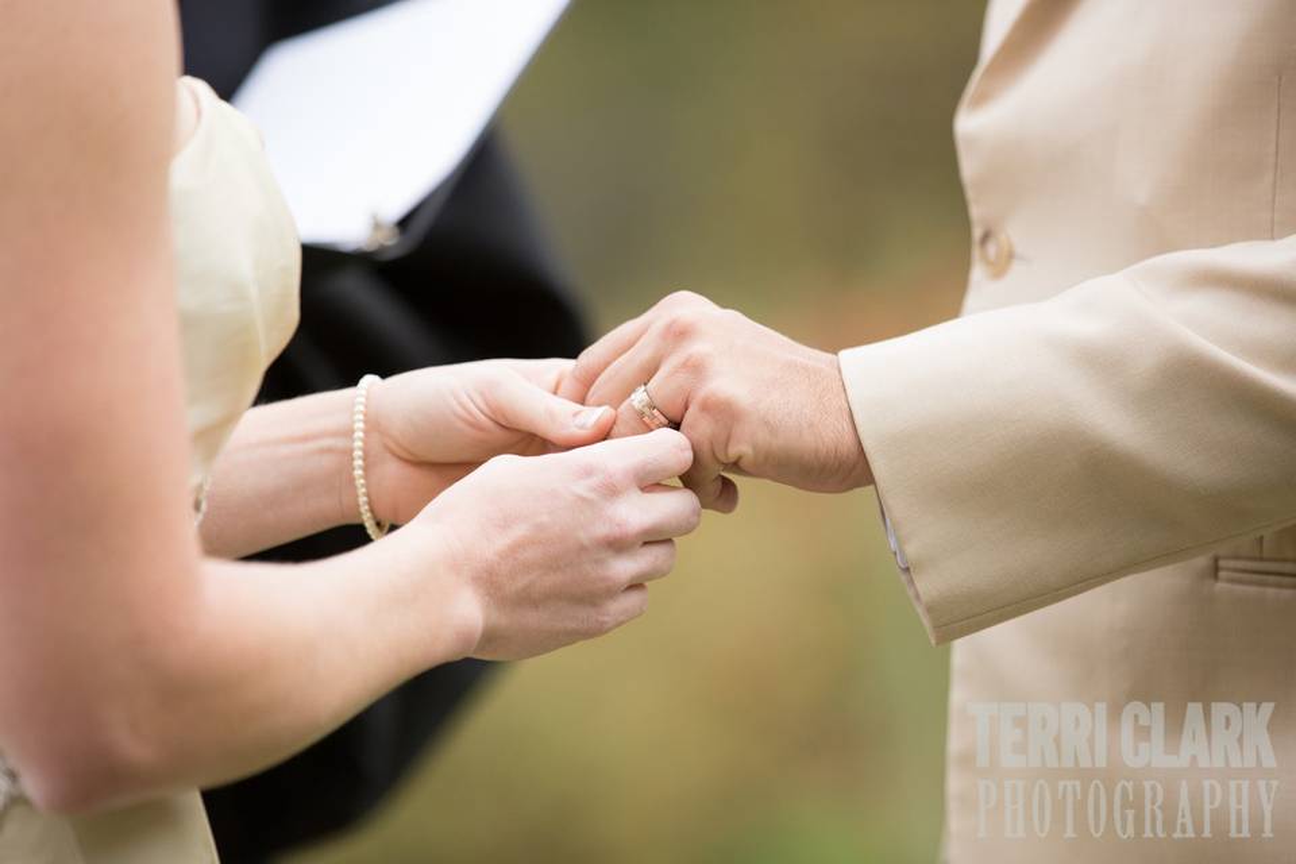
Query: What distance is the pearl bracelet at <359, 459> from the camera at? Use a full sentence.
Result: The distance between the lens and the pearl bracelet at <359, 459> is 75.2 centimetres.
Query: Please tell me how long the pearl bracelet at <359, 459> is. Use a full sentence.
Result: A ruler laid along the pearl bracelet at <359, 459> would read about 6.2 centimetres.
